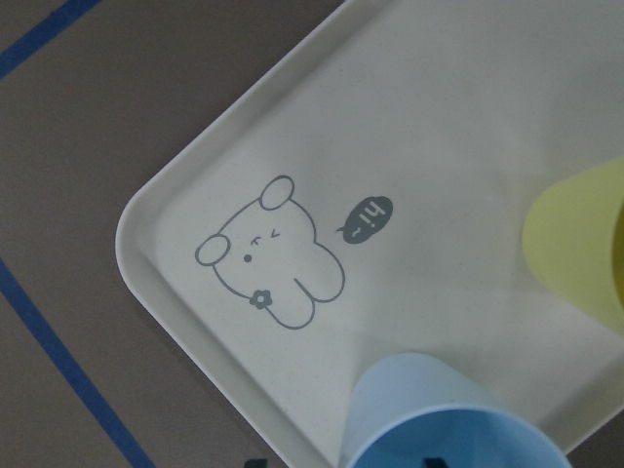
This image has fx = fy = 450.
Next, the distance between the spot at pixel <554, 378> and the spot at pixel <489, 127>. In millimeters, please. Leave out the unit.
124
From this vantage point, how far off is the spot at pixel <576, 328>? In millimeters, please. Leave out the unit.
215
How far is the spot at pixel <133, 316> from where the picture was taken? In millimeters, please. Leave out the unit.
222
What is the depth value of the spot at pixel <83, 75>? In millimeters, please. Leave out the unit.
216
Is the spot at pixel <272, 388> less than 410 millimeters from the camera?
Yes
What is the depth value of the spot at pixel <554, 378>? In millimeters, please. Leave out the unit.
217
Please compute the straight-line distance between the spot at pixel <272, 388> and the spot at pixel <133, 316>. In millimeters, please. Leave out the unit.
77
